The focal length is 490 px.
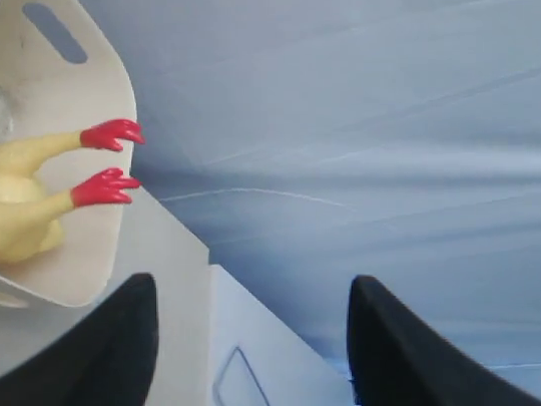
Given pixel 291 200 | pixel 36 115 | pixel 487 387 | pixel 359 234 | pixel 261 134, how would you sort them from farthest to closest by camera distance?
pixel 359 234 > pixel 291 200 > pixel 261 134 > pixel 36 115 > pixel 487 387

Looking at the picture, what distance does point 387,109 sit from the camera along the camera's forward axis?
0.776 metres

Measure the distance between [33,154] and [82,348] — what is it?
31.5 cm

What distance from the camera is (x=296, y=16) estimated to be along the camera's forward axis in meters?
0.627

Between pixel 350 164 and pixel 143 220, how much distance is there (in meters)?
0.379

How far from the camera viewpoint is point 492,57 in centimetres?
68.8

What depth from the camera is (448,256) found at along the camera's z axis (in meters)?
1.210

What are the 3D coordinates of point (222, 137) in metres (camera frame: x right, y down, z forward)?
(-0.082, -0.112, 0.840)

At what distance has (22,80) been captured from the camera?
1.638ft

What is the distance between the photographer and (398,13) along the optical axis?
62.4cm

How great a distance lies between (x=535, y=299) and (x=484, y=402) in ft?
5.057

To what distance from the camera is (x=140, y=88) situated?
29.36 inches

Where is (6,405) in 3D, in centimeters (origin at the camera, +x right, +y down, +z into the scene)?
(-3.4, 2.6, 6.5)

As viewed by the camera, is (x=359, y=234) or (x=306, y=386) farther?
(x=306, y=386)

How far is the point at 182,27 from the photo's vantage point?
2.117ft

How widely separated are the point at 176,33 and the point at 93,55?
7.93 inches

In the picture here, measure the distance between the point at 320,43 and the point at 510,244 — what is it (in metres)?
0.749

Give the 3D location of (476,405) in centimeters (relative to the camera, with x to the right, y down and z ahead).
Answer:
(2.8, 2.7, 7.0)

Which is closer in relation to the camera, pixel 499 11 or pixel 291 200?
pixel 499 11

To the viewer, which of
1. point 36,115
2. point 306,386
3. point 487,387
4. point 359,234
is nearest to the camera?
point 487,387

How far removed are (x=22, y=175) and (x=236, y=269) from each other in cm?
93.0

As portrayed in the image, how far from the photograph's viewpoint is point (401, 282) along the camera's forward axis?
133.2 centimetres

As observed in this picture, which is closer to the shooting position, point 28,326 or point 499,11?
point 28,326
